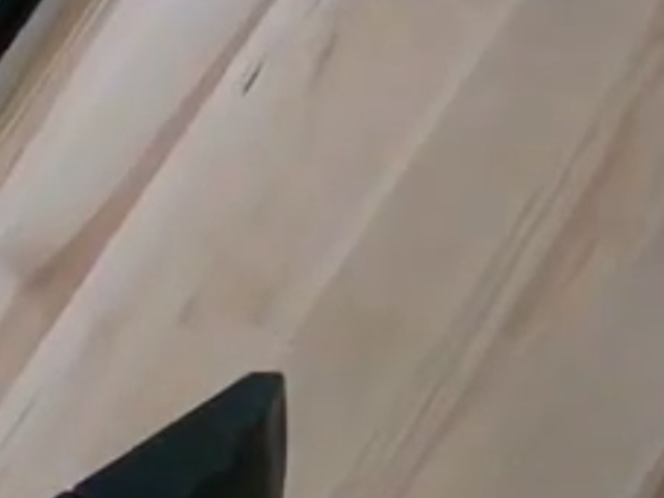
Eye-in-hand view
Is the spot at pixel (19, 19) in front of the spot at pixel (279, 326), as seen from the camera?
Answer:
No.
Calculate the distance from the spot at pixel (209, 68) to the spot at pixel (19, 19).
Answer:
9.4 cm.
Report the point-to-point distance between the spot at pixel (279, 326) and the spot at pixel (302, 130).
Answer:
7.8 cm.
What is the true 3D distance from the spot at pixel (124, 62) to the spot at pixel (247, 89)?
Answer:
5.8 cm.
Tell me the distance between the camera and the spot at pixel (209, 68).
Answer:
39.8 cm.
Are the camera and the spot at pixel (206, 288) separated by more than 90 cm?
Answer:
No.
In this picture, how far from the camera is the spot at pixel (302, 130)?
Answer:
38.1 cm.
